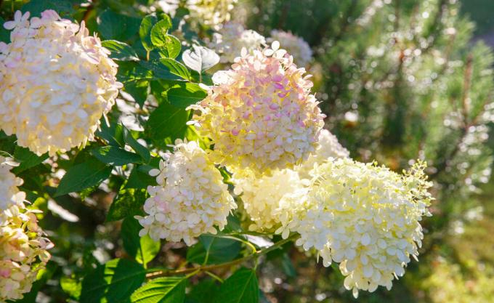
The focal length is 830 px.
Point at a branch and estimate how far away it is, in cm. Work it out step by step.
Position in the image: (219, 266)
Endpoints: (147, 277), (297, 237)
Size in pixels = sqrt((297 - 147)^2 + (277 - 237)^2) = 155 px
Actual size: about 18.6 cm
Distance from the camera = focal length * actual size / size in pixels = 830 * 18.6 / 155 = 99.6 cm
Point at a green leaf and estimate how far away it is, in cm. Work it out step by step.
Position in the image: (83, 176)
Endpoints: (55, 192), (111, 166)
Size in pixels = sqrt((111 - 55)^2 + (192 - 166)^2) = 62 px
Actual size: about 6.2 cm
Distance from the camera = focal length * actual size / size in pixels = 830 * 6.2 / 62 = 83.0 cm
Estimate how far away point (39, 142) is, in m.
0.747
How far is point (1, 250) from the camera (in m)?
0.787
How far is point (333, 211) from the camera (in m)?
0.826
